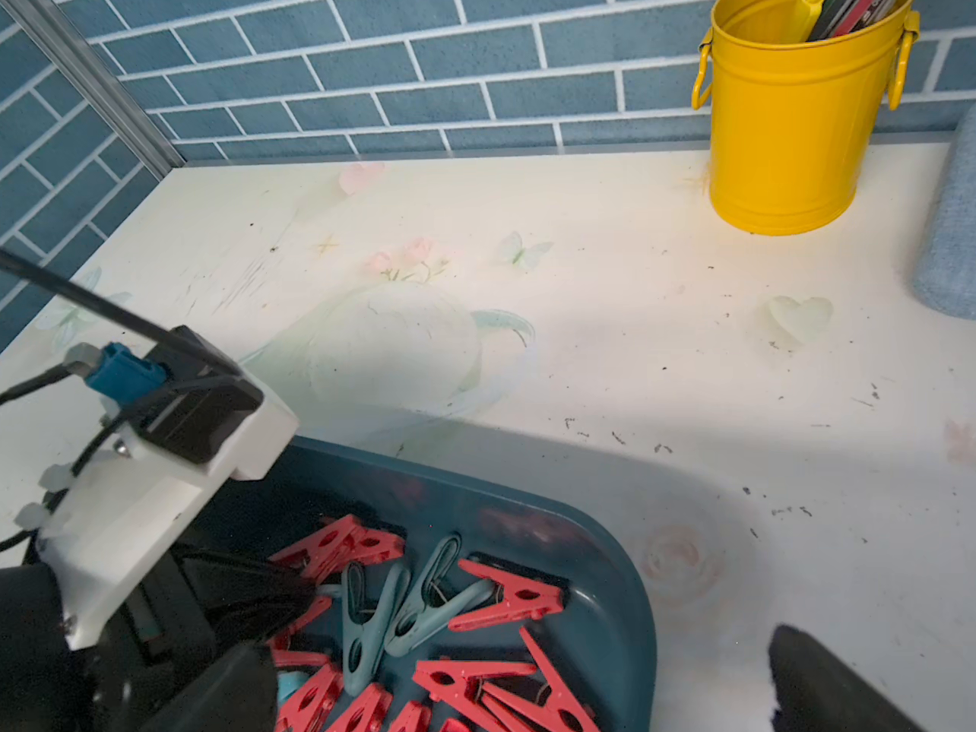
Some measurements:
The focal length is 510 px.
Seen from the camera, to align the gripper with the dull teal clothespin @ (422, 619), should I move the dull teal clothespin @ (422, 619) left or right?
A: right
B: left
A
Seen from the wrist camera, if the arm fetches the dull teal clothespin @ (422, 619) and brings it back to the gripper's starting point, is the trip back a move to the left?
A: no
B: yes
A
